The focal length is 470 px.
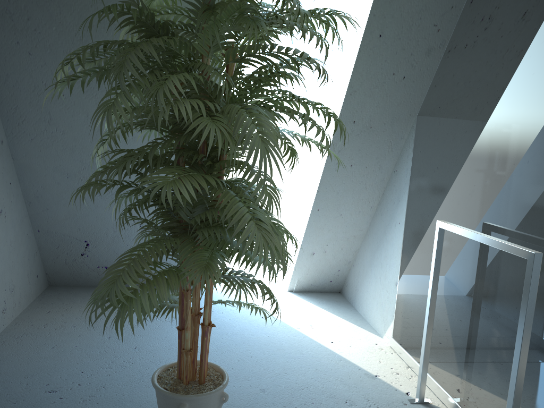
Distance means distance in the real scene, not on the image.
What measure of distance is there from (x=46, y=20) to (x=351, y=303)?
8.73ft

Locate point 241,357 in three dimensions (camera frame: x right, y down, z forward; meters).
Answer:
(-0.16, 0.82, 2.53)

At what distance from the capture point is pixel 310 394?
2.20m

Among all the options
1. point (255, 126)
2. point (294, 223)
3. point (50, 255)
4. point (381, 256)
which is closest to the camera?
point (255, 126)

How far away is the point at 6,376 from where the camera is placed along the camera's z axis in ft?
7.07

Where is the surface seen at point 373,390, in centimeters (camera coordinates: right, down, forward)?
(49, 90, 228)

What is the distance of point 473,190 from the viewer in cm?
207

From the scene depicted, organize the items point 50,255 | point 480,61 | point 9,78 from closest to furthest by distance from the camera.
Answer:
point 480,61 → point 9,78 → point 50,255

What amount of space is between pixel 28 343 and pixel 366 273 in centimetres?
211

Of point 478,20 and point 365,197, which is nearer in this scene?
point 478,20

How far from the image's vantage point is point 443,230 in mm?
2094

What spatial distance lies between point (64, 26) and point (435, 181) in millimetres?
1925

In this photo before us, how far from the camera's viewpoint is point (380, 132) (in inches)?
107

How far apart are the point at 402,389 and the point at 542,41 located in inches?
65.0

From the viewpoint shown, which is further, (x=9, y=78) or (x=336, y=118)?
(x=9, y=78)

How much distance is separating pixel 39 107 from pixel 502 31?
86.9 inches

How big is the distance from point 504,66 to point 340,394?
1.61m

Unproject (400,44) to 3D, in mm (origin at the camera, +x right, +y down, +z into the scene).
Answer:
(640, -793, 2341)

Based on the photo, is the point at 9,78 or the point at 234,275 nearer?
the point at 234,275

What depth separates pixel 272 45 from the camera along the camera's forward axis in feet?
4.78

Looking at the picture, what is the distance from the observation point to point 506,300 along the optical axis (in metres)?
1.81

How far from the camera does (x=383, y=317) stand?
2.95 metres

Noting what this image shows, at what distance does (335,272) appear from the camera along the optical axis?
361 cm
